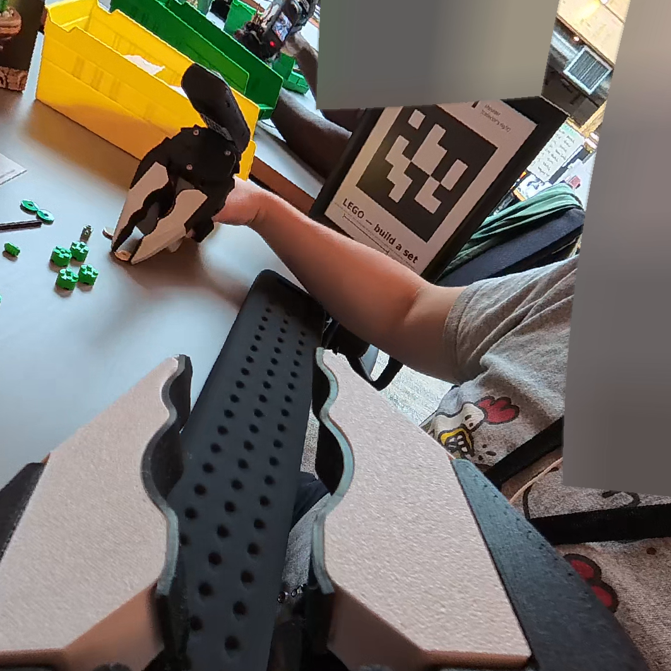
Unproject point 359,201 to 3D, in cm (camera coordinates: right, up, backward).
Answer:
(2.9, 20.5, -87.4)

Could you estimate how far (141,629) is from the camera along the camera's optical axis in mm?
62

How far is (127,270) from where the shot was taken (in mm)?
487

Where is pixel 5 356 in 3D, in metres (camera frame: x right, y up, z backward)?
(-0.228, -0.015, -0.320)

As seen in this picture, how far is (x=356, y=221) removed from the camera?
883mm

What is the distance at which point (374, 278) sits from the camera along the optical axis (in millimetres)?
600

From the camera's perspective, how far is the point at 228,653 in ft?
0.818

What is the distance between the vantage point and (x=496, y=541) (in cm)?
7.9

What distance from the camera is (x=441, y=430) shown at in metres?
0.366

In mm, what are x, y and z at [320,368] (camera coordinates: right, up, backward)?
(-5, -9, -124)

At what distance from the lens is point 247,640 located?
25.9 centimetres

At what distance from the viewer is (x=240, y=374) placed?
17.38 inches
